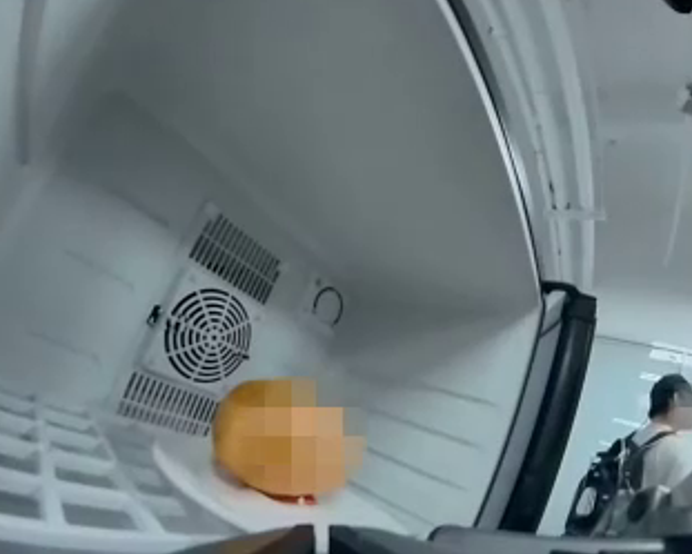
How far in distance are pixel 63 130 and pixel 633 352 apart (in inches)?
137.99

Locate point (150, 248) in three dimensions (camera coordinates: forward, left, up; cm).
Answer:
(23.8, 14.8, 2.8)

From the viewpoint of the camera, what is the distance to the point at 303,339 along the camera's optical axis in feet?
1.17

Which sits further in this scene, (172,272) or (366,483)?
(366,483)

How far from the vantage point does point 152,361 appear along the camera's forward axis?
0.23m

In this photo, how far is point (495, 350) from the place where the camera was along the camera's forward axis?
0.30 metres

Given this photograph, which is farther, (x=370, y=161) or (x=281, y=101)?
(x=370, y=161)

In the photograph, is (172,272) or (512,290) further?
(512,290)

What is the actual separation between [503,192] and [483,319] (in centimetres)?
15.4

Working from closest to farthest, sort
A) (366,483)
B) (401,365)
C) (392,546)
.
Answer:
(392,546) < (366,483) < (401,365)

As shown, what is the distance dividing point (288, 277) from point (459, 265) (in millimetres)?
164

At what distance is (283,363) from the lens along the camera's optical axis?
13.21 inches

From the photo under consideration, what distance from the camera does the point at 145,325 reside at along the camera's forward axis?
232 millimetres

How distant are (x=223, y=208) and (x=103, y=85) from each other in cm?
13.3

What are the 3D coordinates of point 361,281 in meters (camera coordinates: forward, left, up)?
(0.385, -0.018, -0.005)

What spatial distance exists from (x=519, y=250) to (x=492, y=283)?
2.12 inches

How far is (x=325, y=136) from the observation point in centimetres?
22.4

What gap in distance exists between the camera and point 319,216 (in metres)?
0.31

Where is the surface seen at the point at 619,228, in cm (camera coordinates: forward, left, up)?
(260.2, -238.7, 54.9)

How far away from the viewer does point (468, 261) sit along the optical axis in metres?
0.29

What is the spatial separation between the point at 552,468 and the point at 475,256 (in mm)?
200

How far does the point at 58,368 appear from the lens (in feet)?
0.60

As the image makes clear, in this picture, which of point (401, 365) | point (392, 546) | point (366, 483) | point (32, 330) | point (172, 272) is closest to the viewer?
point (392, 546)
